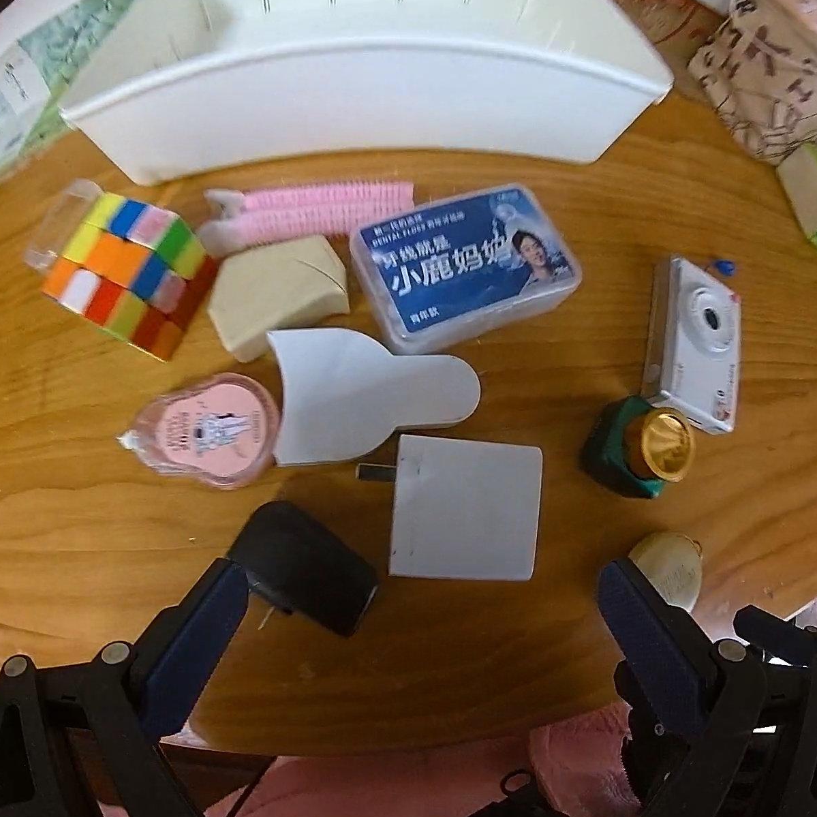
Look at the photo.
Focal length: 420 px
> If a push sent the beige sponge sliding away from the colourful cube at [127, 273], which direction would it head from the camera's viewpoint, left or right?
right
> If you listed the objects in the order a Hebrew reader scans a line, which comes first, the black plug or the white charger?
the white charger
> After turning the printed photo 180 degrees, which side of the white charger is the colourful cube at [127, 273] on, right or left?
right
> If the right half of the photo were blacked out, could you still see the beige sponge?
yes
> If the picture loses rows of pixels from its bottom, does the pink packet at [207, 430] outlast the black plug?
yes
